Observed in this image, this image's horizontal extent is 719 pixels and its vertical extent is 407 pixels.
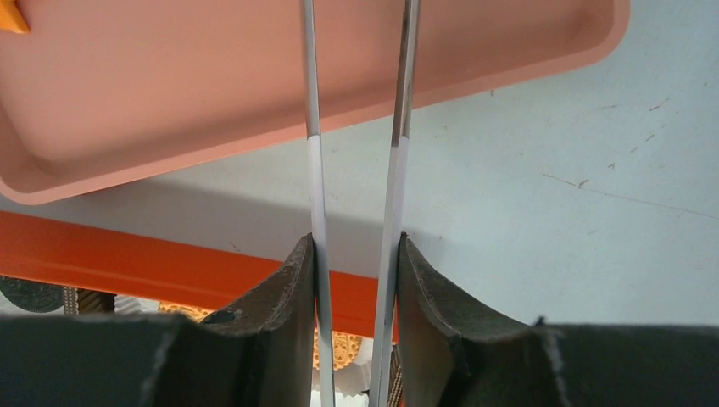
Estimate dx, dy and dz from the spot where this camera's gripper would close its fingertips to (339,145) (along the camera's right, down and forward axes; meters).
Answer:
(-0.013, -0.054, 0.082)

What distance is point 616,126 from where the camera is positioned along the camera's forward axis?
0.225 m

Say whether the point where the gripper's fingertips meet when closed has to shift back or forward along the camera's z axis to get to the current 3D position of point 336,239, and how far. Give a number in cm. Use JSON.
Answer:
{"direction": "forward", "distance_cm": 10.3}

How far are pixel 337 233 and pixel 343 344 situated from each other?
3.21 inches

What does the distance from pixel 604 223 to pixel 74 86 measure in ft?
1.127

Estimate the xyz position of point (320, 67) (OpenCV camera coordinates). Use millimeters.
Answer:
(-24, -76, 204)

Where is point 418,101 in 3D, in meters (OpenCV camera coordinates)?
(0.029, -0.053, 0.191)

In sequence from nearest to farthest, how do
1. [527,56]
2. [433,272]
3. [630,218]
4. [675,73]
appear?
[433,272]
[527,56]
[675,73]
[630,218]

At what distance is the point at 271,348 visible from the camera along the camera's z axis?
0.210 ft

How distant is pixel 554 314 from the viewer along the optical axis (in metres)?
0.270

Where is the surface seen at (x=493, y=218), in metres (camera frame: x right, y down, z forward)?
(0.088, 0.010, 0.246)

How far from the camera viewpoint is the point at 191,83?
20.8 centimetres

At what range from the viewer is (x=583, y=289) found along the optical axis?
0.862 feet

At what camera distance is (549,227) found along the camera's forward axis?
9.73 inches

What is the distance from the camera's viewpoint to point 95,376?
3.0 cm

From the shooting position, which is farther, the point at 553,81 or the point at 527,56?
the point at 553,81

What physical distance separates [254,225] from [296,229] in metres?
0.029

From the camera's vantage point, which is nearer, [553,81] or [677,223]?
[553,81]

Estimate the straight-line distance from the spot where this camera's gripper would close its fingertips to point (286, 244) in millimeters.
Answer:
117

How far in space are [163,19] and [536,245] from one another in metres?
0.269

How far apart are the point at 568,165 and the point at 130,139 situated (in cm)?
27.4

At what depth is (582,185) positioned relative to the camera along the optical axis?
0.237 meters

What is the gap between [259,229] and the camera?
25.0 cm

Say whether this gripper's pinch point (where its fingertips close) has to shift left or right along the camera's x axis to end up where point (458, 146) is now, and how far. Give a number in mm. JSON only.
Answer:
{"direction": "right", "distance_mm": 62}

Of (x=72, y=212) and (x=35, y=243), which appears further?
(x=72, y=212)

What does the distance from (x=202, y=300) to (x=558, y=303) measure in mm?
243

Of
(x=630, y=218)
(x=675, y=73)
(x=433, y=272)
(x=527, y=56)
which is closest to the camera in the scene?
(x=433, y=272)
